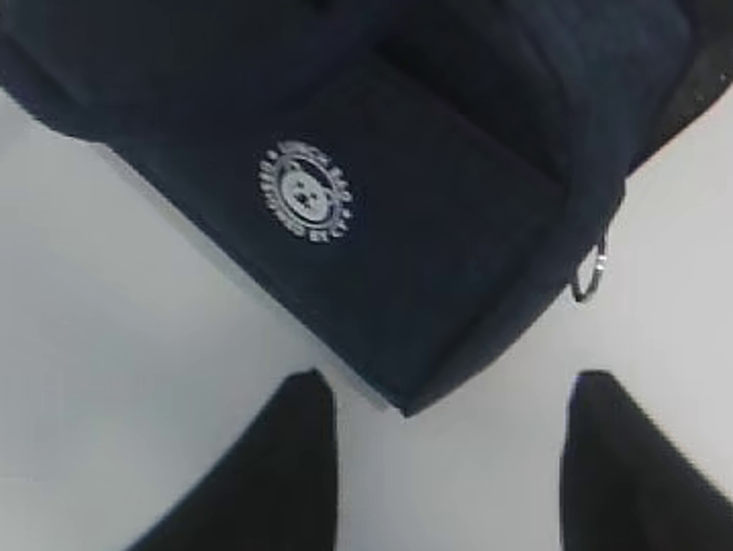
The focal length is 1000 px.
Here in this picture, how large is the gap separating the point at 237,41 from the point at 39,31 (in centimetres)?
5.8

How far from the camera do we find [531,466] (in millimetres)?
374

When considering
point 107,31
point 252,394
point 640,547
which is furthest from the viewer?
point 252,394

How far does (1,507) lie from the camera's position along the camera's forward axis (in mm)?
342

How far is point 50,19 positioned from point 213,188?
0.067 metres

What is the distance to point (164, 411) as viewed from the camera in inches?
14.29

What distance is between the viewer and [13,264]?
0.379m

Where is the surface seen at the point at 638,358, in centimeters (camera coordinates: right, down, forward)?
(10.8, 3.3, 40.0)

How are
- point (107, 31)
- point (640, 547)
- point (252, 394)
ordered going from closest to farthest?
point (640, 547)
point (107, 31)
point (252, 394)

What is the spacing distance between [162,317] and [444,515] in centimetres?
12.4

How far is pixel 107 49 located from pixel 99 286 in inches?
5.04

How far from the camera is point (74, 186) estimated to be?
397mm

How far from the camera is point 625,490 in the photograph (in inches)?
3.53

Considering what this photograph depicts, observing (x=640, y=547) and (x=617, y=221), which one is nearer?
(x=640, y=547)

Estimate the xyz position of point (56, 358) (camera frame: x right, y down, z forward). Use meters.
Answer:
(-0.108, 0.028, 0.366)

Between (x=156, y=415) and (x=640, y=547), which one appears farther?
(x=156, y=415)

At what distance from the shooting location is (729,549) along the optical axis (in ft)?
0.265

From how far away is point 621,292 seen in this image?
0.412m

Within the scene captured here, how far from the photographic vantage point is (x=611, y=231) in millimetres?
425

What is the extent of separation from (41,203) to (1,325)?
0.168 ft

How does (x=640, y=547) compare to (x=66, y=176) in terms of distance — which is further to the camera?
(x=66, y=176)

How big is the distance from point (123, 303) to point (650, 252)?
0.215 meters

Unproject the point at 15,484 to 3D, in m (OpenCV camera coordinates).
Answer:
(-0.113, 0.067, 0.345)
